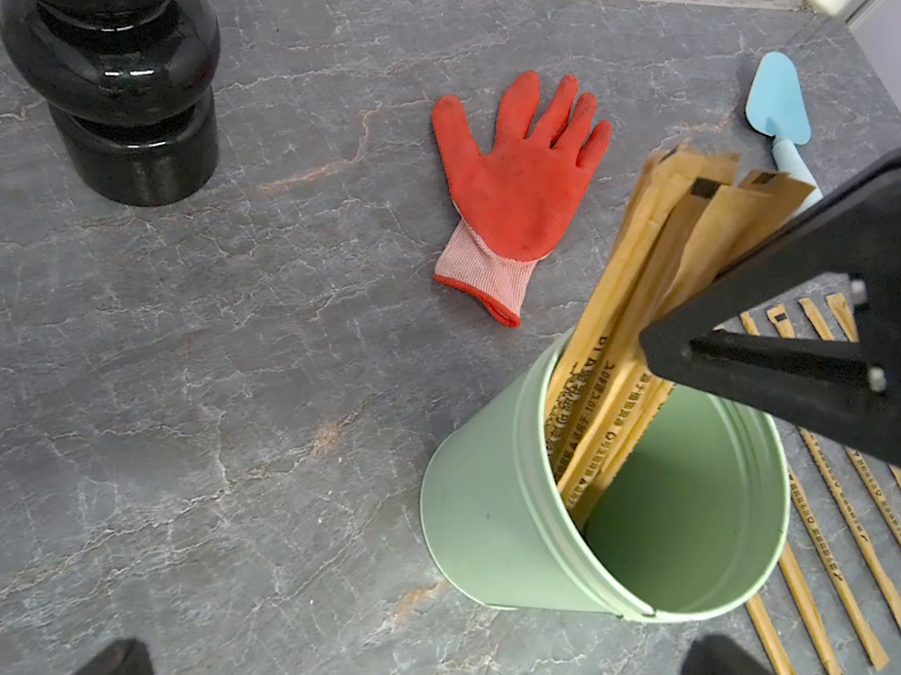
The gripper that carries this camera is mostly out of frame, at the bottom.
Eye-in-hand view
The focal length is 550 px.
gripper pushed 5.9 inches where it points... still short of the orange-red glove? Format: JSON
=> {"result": true}
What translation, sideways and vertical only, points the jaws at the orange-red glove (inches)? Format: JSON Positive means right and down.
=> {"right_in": 3.3, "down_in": -0.2}
